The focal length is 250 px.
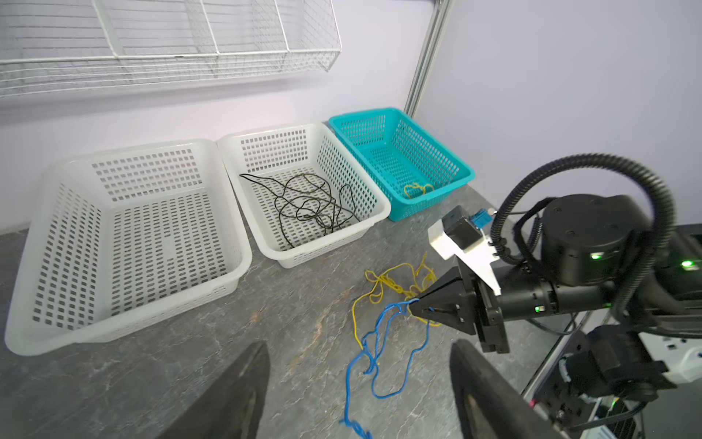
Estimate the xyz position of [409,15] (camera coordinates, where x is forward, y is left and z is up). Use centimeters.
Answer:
(69.9, -15.3, 53.1)

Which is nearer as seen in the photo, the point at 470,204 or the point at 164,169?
the point at 164,169

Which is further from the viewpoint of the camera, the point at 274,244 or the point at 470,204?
the point at 470,204

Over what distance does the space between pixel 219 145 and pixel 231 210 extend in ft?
0.64

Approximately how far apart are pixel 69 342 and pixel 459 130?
0.95 metres

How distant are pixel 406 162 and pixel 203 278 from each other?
61.3cm

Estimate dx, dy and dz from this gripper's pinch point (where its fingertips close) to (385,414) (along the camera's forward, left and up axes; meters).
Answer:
(0.277, -0.046, -0.228)

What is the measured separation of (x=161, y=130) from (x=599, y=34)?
0.93 metres

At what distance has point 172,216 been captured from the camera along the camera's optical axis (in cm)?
52.2

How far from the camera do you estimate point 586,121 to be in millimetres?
566

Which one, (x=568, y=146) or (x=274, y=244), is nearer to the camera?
(x=274, y=244)

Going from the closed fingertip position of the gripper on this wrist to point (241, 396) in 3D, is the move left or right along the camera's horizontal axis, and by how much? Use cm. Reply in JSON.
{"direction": "left", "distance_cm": 3.4}

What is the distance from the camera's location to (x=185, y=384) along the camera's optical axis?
1.167ft

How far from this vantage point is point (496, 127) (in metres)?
0.72

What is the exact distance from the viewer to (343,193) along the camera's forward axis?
2.018 feet

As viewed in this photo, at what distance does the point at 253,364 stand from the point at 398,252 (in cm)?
50.0

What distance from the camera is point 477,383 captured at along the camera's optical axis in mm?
74

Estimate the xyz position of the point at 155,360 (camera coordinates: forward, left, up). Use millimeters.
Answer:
(368, 298, -202)

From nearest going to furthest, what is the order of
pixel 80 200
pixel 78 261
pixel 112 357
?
pixel 112 357
pixel 78 261
pixel 80 200

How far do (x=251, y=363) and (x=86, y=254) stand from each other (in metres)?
0.53

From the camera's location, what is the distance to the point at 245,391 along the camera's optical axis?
0.08 meters

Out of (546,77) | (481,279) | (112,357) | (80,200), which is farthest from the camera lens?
(546,77)

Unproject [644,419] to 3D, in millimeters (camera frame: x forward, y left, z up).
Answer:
(423, -496, -327)

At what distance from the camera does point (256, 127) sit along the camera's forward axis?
643mm

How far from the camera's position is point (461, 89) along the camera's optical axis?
77.0 cm

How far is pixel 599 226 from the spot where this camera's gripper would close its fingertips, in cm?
23.3

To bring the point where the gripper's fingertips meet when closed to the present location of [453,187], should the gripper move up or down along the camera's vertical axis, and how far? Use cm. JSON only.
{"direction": "up", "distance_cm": 11.3}
